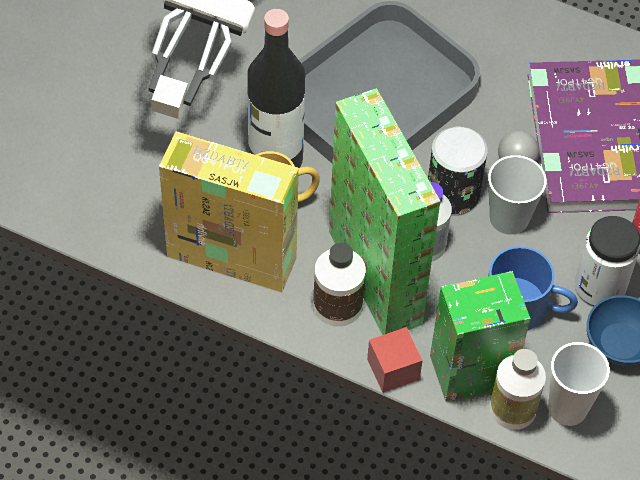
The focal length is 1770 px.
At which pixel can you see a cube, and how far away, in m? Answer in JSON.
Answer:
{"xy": [394, 359], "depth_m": 2.248}

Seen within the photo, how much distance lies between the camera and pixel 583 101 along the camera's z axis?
250.6 cm

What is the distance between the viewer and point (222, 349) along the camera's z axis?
299.5 centimetres

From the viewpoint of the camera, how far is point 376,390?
228.2 centimetres

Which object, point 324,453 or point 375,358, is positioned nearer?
point 375,358

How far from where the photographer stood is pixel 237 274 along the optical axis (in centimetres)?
235.7

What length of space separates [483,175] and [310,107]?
0.928ft

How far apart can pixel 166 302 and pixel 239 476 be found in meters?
0.600

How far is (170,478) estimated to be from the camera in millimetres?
2866

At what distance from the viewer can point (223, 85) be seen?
2541 mm

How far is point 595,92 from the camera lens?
2.515 meters

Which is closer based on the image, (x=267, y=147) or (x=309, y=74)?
(x=267, y=147)

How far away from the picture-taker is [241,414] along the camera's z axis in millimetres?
2930

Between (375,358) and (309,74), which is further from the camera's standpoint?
(309,74)

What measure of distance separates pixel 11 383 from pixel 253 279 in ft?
2.481

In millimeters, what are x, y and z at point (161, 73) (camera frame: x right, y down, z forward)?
(-209, -219, 2335)

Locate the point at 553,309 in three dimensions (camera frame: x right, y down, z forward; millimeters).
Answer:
(306, 91, 2328)

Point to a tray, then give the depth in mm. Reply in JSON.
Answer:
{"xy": [391, 64], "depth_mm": 2564}

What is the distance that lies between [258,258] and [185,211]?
11.6 cm
